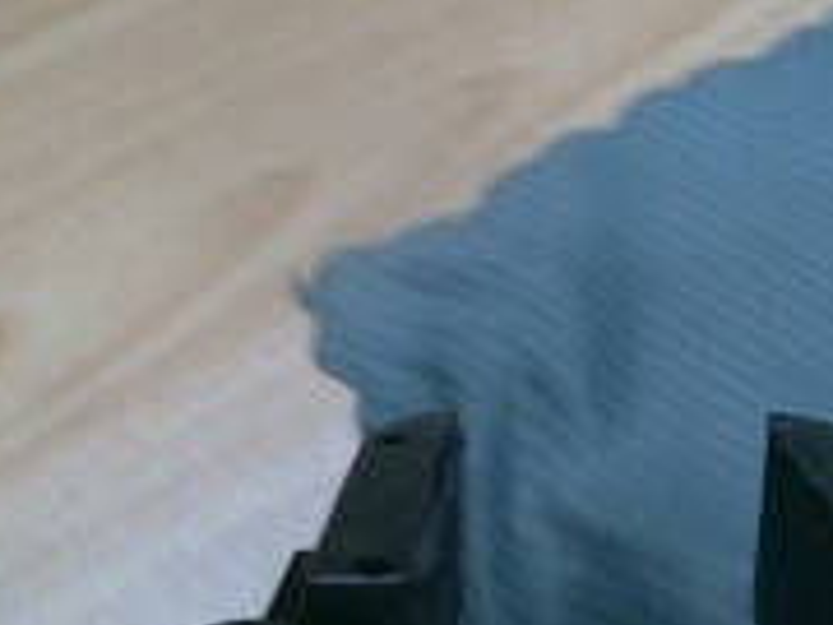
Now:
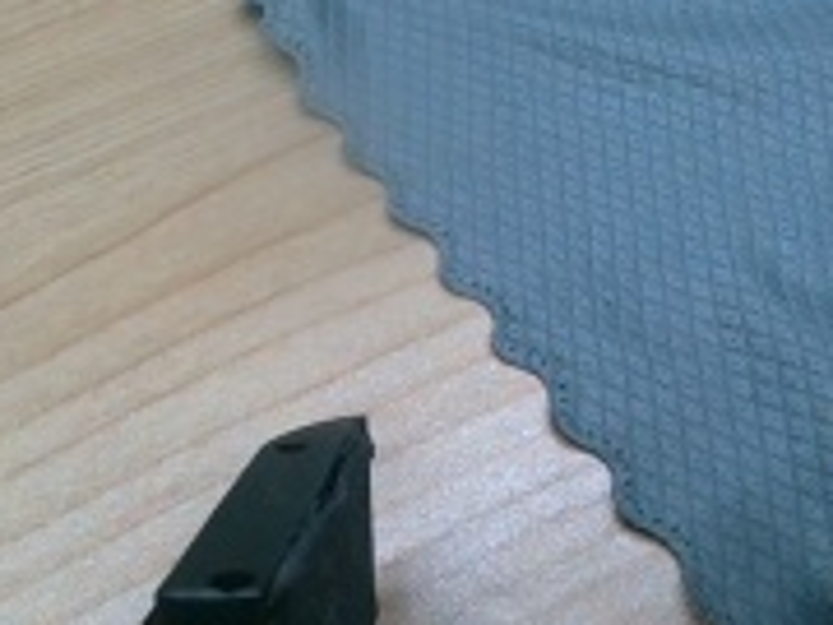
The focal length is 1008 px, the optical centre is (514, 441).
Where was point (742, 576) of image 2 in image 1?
moved
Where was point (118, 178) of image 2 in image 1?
out of view
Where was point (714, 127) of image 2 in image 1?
out of view
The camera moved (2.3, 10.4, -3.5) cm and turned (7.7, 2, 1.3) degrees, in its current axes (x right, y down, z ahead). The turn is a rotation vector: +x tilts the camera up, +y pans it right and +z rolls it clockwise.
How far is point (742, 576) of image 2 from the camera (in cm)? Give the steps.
In image 1: it moved, so can't triangulate
Depth ≈ 11.2 cm
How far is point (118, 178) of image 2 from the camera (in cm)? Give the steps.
In image 1: out of view, so can't triangulate
Depth ≈ 14.3 cm
